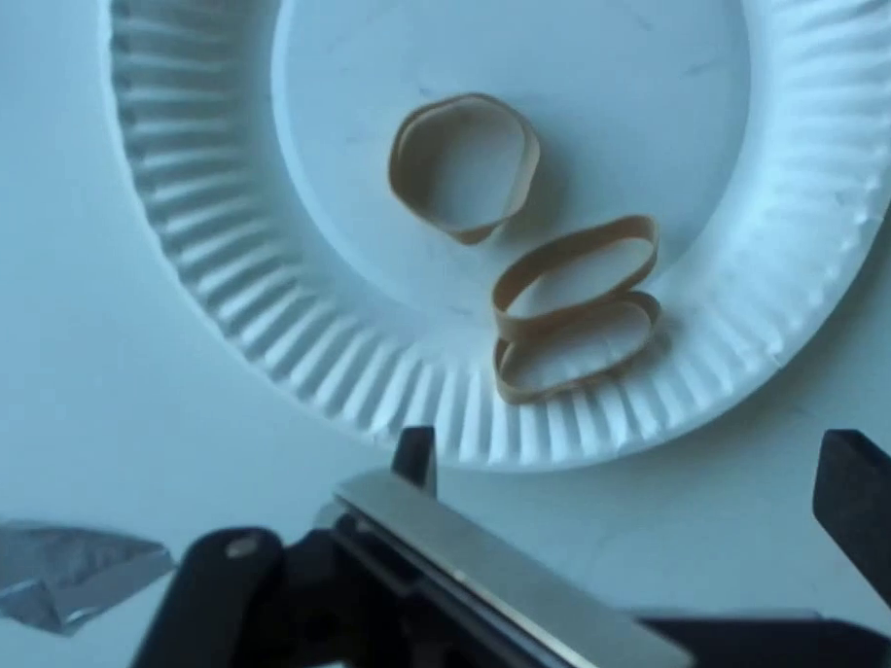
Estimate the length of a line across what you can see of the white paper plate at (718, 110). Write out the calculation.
Actual span: about 21.2 cm
Edge pixels: (159, 235), (873, 235)
Span in pixels = 873 - 159 = 714 px
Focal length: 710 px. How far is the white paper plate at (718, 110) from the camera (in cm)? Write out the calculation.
Distance from the camera = focal length * actual span / span in pixels = 710 * 21.2 / 714 = 21.1 cm
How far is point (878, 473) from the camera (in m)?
0.14
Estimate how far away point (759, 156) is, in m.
0.22
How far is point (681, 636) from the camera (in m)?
0.09
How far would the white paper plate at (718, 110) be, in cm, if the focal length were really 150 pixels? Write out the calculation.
Distance from the camera = focal length * actual span / span in pixels = 150 * 21.2 / 714 = 4.5 cm
